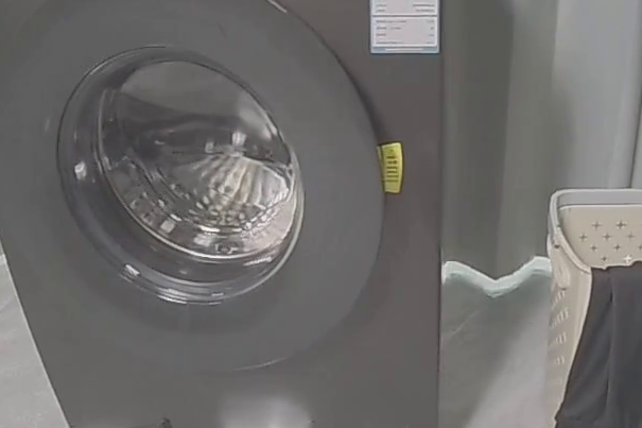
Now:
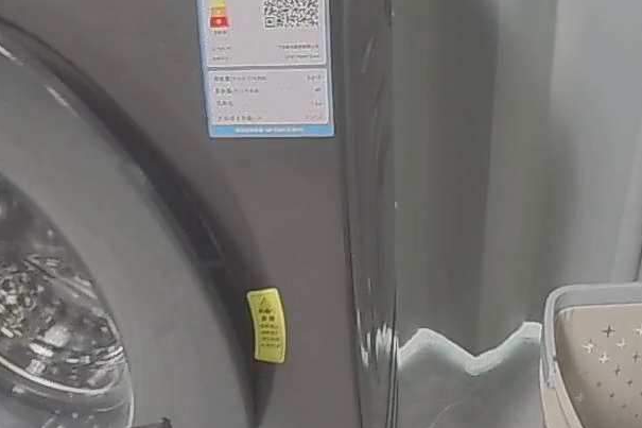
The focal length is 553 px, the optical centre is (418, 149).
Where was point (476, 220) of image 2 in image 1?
[496, 161]
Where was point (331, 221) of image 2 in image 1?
[434, 100]
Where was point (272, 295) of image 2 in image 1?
[396, 147]
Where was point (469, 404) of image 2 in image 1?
[491, 312]
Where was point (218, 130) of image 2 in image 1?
[375, 48]
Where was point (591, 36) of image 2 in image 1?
[583, 19]
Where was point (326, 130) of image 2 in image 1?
[435, 49]
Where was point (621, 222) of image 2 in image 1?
[609, 164]
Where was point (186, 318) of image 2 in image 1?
[355, 151]
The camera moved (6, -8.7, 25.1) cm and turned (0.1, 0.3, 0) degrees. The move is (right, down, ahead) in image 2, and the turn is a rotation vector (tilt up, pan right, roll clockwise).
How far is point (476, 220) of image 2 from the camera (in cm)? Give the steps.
Same point in image 1: (496, 161)
Lens distortion: small
Without the rotation = (496, 161) rotated by (-0.1, -0.3, 0) degrees = (493, 162)
Parallax in y = 162 − 220 = -58 px
Pixels from centre = 162 − 149 = 13 px
Depth = (focal length × move down − pixels from centre × move ahead) ÷ parallax = (553 × (-8.7) − 13 × 25.1) ÷ (-58) = (-4811.1 − 326.3) ÷ (-58) = -5137.4 ÷ (-58) = 88.6 cm
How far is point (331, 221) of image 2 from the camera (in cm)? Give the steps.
Same point in image 1: (434, 100)
Lens distortion: small
Without the rotation = (434, 100) rotated by (-0.1, -0.3, 0) degrees = (431, 101)
Parallax in y = 101 − 221 = -120 px
Pixels from centre = 101 − 149 = -48 px
Depth = (focal length × move down − pixels from centre × move ahead) ÷ parallax = (553 × (-8.7) − (-48) × 25.1) ÷ (-120) = (-4811.1 − (-1204.8)) ÷ (-120) = -3606.3 ÷ (-120) = 30.1 cm
